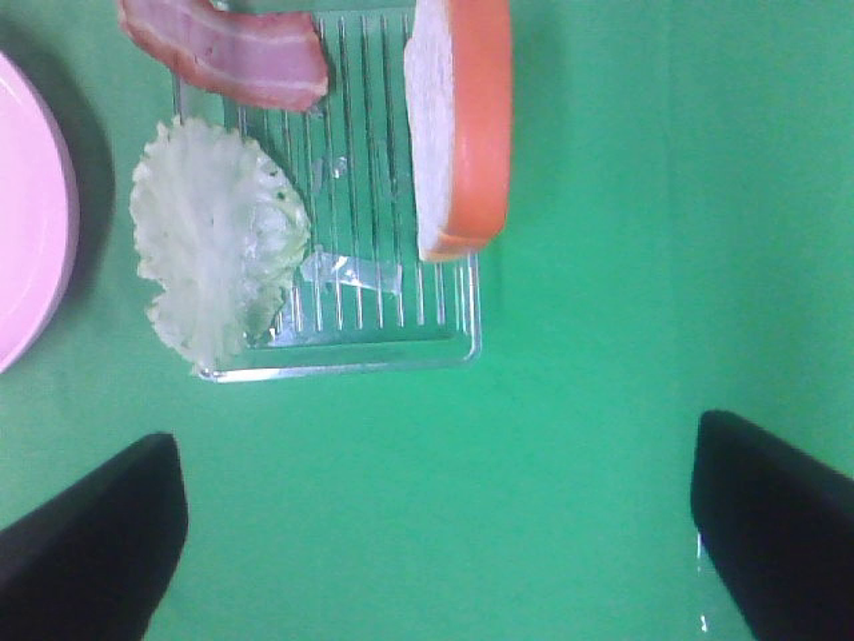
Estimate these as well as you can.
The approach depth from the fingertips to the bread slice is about 4.2 inches.
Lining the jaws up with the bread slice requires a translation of 0.4 inches right and 2.6 inches up.
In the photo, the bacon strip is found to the left of the gripper.
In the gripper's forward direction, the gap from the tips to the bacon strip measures 10.4 inches.
